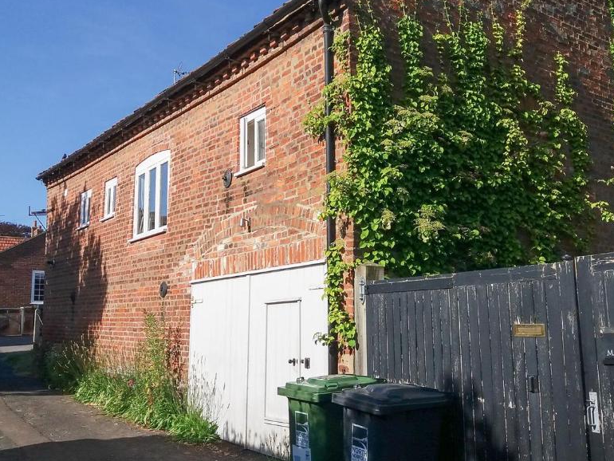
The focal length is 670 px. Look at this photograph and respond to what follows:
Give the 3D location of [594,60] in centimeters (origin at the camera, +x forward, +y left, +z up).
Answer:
(1102, -487, 289)

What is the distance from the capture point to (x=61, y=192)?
18921 mm

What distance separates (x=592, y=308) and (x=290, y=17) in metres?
5.90

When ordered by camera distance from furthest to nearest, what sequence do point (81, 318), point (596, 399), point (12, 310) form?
point (12, 310) → point (81, 318) → point (596, 399)

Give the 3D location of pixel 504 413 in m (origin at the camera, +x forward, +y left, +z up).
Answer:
(5.40, -1.62, -1.50)

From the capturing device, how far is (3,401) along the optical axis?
45.1 feet

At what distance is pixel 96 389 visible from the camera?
1358cm

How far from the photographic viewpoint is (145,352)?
1213 centimetres

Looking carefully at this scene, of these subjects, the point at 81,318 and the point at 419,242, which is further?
the point at 81,318

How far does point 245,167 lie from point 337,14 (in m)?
2.78

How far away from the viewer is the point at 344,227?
305 inches

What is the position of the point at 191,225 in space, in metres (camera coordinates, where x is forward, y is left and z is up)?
(11.36, 1.94, 0.09)

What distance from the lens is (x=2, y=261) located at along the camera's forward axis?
3602 centimetres

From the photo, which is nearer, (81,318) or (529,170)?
(529,170)

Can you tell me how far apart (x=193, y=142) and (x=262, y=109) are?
2241mm

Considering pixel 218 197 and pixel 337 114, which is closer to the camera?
pixel 337 114

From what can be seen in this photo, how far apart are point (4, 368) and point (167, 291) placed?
390 inches

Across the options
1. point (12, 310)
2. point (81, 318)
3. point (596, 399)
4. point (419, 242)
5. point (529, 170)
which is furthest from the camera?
point (12, 310)

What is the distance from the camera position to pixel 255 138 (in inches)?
397

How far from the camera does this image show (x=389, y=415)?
5295mm

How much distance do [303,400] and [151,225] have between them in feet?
26.0

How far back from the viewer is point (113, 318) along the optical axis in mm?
14230

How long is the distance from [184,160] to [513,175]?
579 centimetres
